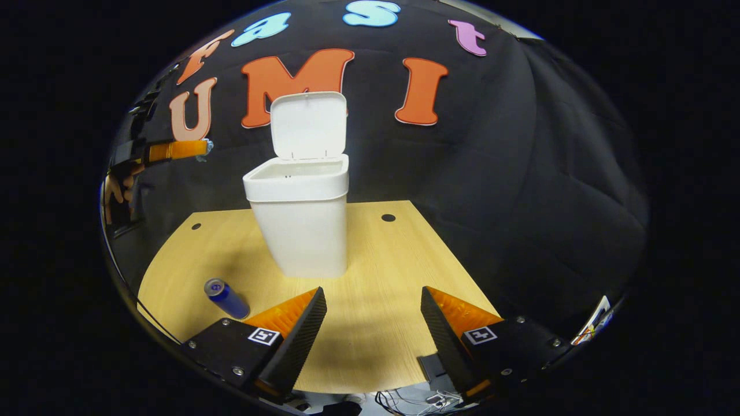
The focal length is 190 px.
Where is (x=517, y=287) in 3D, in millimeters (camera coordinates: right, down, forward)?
(611, 354, 526)

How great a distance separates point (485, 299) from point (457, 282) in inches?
3.60

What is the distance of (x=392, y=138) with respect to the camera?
0.559 metres

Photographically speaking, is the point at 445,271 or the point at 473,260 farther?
the point at 473,260

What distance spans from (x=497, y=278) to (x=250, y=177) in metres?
0.947

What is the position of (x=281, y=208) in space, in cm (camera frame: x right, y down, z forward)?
(-14.8, -0.8, 28.2)

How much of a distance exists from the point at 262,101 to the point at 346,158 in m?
0.346

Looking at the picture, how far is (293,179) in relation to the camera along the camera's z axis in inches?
10.27

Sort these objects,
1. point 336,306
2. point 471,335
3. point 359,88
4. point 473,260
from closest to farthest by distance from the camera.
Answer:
1. point 471,335
2. point 336,306
3. point 359,88
4. point 473,260

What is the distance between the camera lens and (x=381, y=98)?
0.450 m

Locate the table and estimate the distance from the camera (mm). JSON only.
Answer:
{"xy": [381, 254], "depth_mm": 492}

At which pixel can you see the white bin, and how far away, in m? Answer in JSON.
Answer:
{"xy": [300, 222], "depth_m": 0.305}

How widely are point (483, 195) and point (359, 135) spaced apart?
514mm

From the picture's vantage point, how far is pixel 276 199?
0.886 feet

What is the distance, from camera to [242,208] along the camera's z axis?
0.629m

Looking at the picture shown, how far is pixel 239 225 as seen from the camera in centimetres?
54.5

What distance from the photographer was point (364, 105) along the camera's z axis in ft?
1.515

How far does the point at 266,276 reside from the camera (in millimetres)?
373

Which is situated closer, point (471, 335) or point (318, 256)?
point (471, 335)

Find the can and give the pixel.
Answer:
[225,297]
